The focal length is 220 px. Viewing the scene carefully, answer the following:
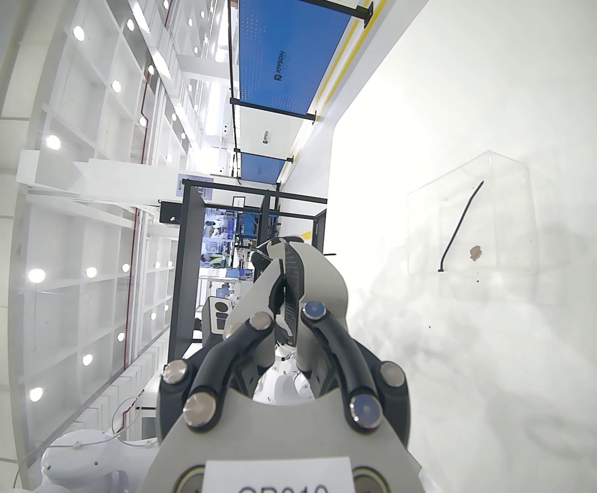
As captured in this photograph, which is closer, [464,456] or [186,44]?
[464,456]

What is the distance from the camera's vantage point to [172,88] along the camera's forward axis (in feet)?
13.713

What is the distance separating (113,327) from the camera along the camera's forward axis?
13.731 ft

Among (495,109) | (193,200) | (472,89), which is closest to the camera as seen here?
(495,109)

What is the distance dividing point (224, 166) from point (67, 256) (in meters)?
3.298

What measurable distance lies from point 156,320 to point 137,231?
2180 mm

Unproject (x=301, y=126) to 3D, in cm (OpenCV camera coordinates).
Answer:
(14.5, -178.1, 306.3)

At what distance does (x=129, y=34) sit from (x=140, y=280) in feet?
14.673

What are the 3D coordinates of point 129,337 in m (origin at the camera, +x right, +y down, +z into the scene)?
(-3.313, 1.710, 4.524)

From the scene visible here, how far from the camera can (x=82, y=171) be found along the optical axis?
316.8cm

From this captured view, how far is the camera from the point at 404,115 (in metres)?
0.321

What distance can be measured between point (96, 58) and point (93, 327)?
4.219 meters

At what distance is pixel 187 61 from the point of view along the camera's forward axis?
4.129 m

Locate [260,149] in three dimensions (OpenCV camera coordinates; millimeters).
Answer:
(-525, -1700, 3601)

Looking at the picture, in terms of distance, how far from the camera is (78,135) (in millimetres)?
2945

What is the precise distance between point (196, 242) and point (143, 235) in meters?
4.334

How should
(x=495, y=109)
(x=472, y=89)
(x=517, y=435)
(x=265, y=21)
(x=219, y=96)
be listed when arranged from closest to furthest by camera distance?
(x=517, y=435)
(x=495, y=109)
(x=472, y=89)
(x=265, y=21)
(x=219, y=96)

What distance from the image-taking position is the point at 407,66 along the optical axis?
0.313 meters

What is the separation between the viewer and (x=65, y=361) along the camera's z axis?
315.8cm

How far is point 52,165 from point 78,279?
1.739 meters

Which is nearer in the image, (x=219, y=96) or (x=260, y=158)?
(x=260, y=158)

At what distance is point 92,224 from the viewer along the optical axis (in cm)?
356.6
